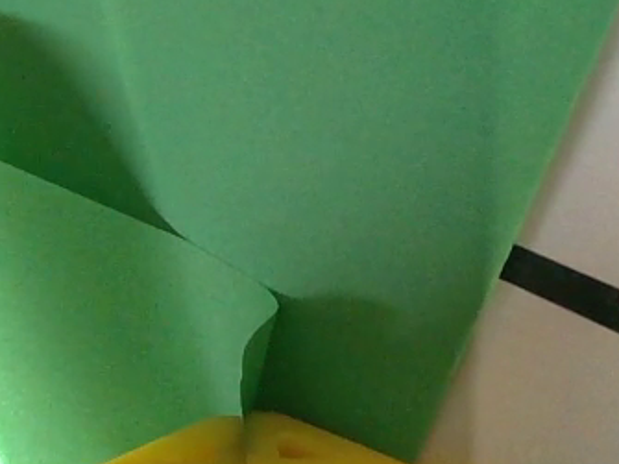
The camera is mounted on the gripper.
- Give me the range from the camera to point x=213, y=28.
- 88 millimetres
- What distance separates point x=540, y=48 from the camera?
- 72 millimetres
- Where along the depth axis is point x=117, y=376, counting from the camera?
- 102 millimetres
- Could you work out the distance between point x=132, y=135 and point x=390, y=429?
- 49 millimetres
